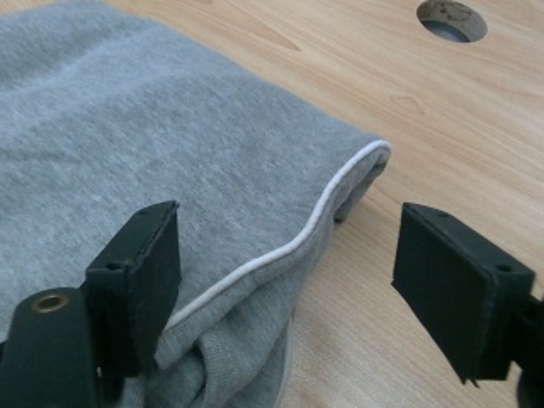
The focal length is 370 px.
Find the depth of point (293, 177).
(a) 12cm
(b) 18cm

(a)

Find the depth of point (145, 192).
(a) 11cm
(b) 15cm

(a)

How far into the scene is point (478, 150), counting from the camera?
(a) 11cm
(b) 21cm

(b)

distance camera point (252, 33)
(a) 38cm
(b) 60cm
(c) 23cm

(c)

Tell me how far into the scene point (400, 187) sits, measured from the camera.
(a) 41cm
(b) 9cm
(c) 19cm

(c)

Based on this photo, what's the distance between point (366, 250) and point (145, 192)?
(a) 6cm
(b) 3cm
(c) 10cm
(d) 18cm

(c)

